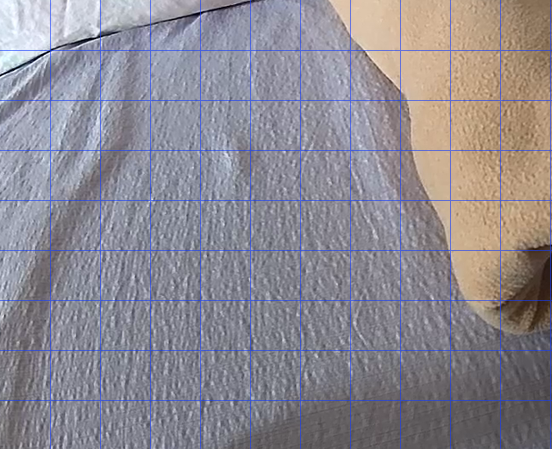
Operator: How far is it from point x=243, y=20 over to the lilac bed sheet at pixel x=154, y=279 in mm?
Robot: 189
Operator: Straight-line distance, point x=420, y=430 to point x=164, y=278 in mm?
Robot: 92
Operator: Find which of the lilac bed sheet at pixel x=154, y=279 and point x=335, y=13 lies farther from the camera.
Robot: point x=335, y=13
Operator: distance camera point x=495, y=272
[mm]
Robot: 112
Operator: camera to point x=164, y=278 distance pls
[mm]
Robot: 166
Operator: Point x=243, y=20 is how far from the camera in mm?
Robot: 297
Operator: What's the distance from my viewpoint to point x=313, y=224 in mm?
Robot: 170
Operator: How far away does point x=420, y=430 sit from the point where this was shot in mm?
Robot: 115
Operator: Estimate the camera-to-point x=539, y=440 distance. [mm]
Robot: 107
